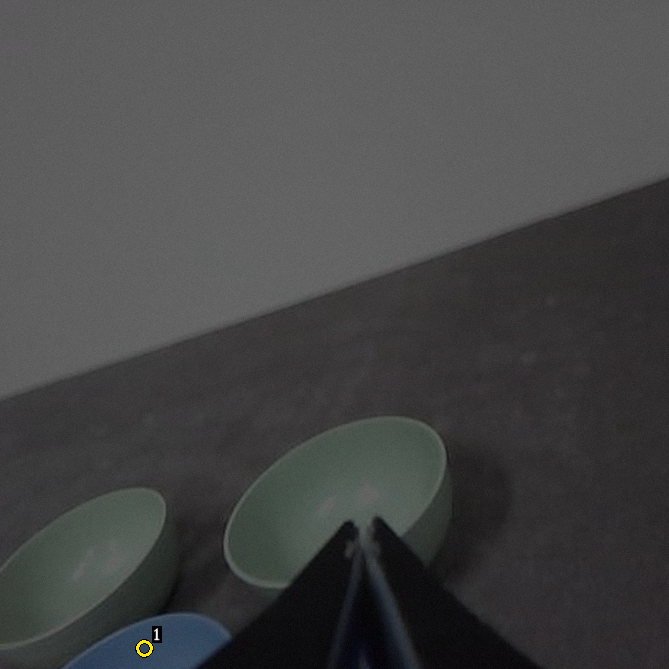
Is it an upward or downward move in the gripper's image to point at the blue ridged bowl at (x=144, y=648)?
down

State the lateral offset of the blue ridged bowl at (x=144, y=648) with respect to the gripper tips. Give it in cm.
left by 11.4

